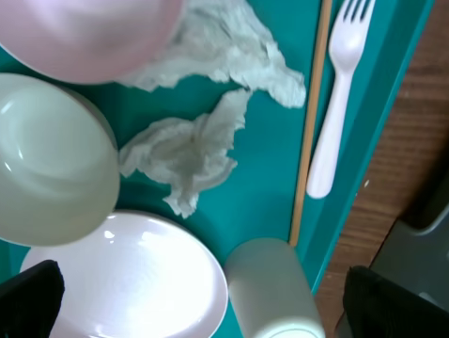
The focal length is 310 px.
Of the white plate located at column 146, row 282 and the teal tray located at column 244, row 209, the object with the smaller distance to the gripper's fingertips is the teal tray.
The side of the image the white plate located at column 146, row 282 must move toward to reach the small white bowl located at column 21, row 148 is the left.
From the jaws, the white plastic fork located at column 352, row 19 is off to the right as seen in the photo.
